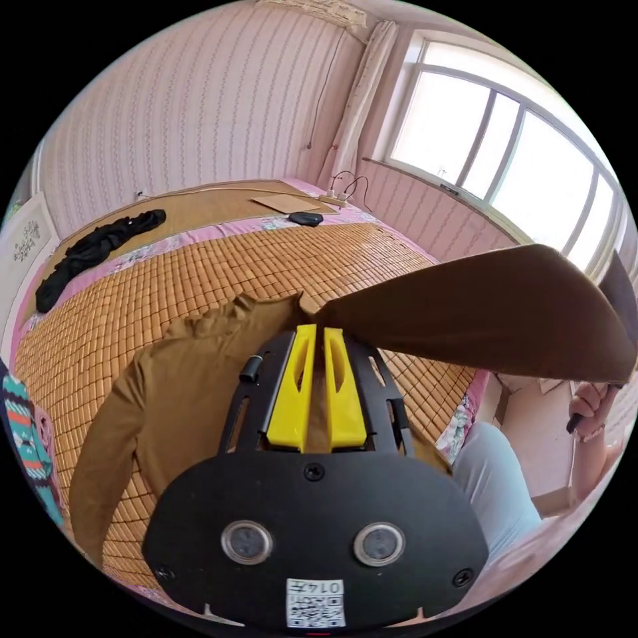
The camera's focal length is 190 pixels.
How far does the surface at 427,450 lie from the point of view of this shot, in centimetres? 28.0
Depth of the surface at 453,201 from the viewer, in centimetres? 104.7
what is distance of the surface at 175,200 to the camera
Use centimetres. 82.7
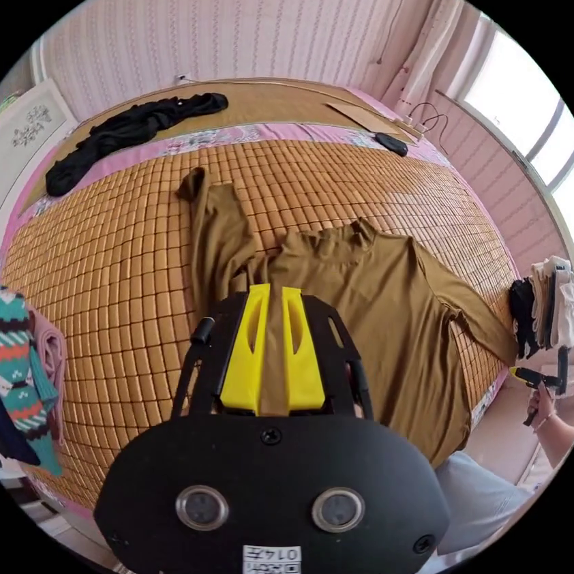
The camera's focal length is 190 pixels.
How far does the surface at 366,198 lie from the point of view of this shot, in centimetres? 42.1
Depth of the surface at 174,252 from the viewer, in centimetres? 29.2
what is distance of the surface at 306,287 to the camera
Use centimetres. 30.5
